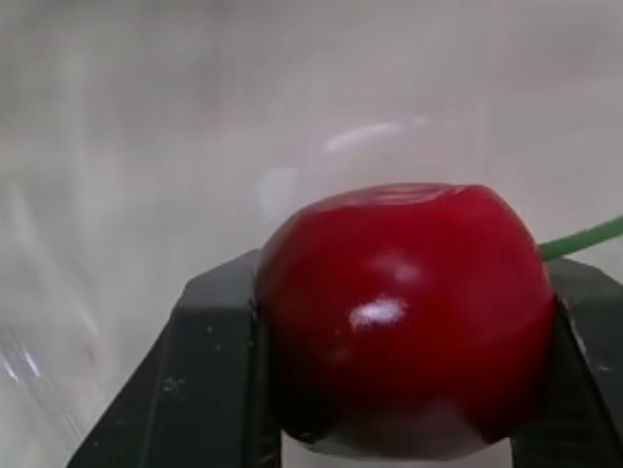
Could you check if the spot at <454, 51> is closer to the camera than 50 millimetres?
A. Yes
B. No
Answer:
B
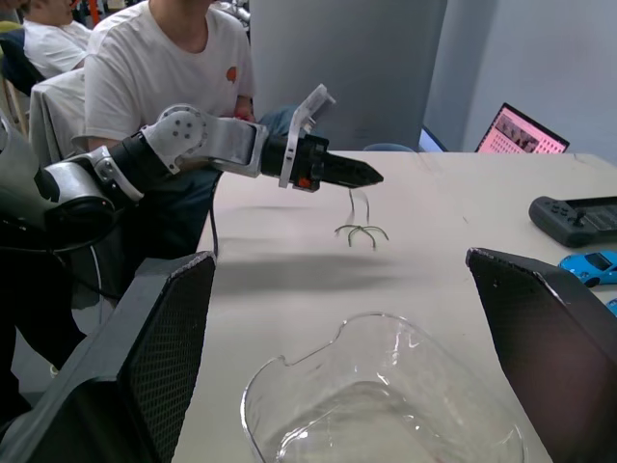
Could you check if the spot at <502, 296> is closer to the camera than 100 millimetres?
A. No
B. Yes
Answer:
B
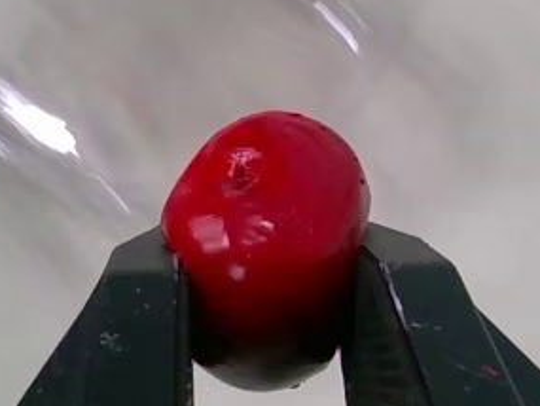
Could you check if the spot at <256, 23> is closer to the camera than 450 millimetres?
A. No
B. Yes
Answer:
B
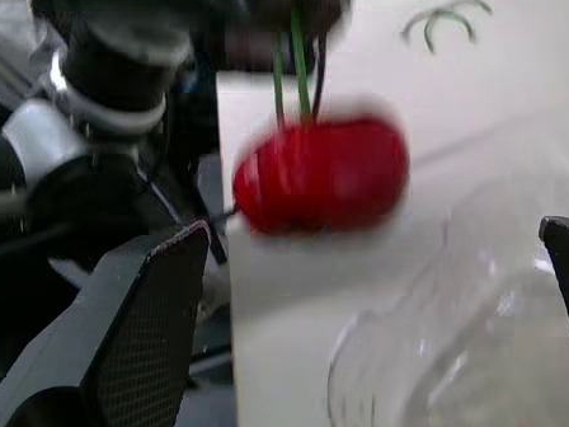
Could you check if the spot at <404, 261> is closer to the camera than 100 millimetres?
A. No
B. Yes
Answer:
A
